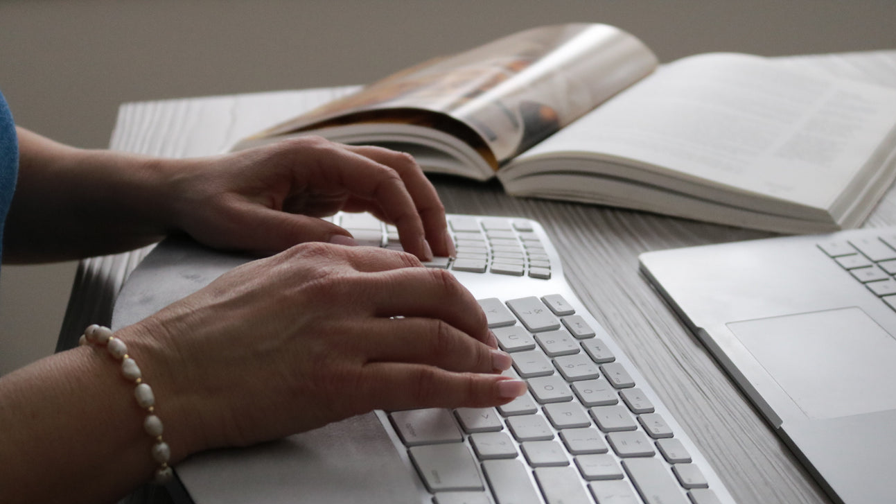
How much length does the beaded bracelet @ (141, 397) have?
a: 33 mm
b: 142 mm
c: 16 mm
d: 69 mm
-> d
Measure the straight-line distance from the open book @ (640, 128) to the keyboard @ (563, 454).
a: 358 mm
b: 169 mm
-> a
